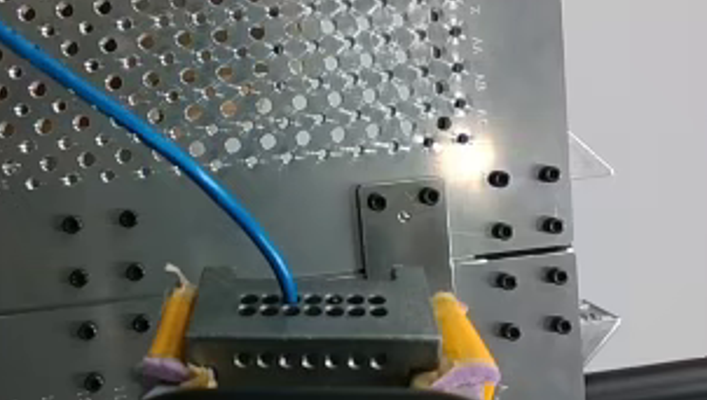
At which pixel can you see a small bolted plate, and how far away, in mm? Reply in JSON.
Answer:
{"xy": [403, 225], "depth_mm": 400}

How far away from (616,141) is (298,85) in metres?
0.20

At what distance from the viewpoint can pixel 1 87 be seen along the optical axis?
1.212 feet

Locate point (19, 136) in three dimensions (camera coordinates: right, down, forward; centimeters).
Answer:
(-18.0, -3.4, 37.1)

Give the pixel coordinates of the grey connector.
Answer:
(310, 326)

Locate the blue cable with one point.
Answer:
(76, 90)

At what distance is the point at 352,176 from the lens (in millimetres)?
400

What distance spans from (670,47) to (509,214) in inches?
5.55

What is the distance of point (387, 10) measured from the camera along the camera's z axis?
39.3 centimetres

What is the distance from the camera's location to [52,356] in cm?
38.4

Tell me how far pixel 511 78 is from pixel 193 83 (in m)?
0.18

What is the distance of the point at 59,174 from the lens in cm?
37.6

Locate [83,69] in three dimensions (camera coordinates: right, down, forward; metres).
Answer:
(-0.146, -0.071, 0.372)

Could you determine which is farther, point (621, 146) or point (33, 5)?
point (621, 146)

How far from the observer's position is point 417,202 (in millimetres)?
401

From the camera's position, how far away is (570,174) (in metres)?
0.42

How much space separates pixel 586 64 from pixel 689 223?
122 mm

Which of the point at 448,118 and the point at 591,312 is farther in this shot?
the point at 591,312

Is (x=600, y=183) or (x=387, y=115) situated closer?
(x=387, y=115)

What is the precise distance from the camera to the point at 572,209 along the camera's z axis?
0.44 metres
